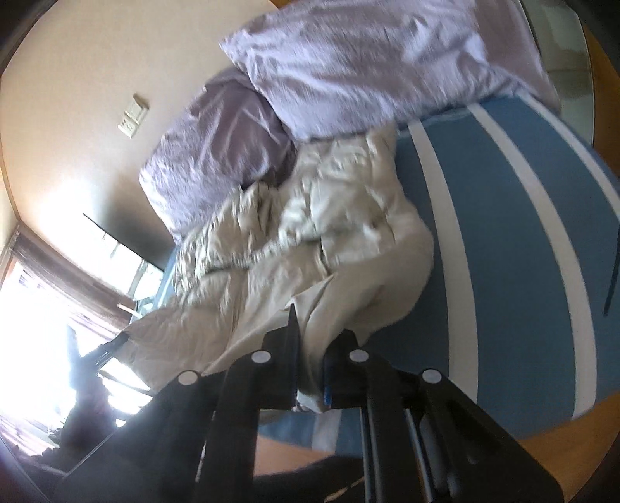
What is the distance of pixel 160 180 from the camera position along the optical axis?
2.077 ft

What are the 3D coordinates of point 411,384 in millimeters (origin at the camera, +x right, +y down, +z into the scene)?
(34, 45, 66)

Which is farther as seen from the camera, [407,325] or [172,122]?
[172,122]

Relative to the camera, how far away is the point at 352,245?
266 millimetres

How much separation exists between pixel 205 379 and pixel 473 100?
52.6 cm

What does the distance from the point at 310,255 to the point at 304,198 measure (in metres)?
0.095

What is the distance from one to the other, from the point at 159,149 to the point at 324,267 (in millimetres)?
652

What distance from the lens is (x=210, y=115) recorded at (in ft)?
1.602

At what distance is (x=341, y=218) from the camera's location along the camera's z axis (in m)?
0.274

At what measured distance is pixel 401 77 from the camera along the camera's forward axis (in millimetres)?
318

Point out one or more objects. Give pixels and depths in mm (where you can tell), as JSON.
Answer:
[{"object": "jacket", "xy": [310, 232], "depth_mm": 304}, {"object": "bright window", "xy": [39, 329]}]

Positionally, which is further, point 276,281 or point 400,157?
point 400,157

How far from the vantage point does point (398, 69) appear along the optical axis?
1.022ft

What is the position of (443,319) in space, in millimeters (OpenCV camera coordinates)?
(138, 69, 209)

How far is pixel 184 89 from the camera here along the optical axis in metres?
0.526

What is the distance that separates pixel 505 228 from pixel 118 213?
5.071 ft

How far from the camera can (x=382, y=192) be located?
0.261 m
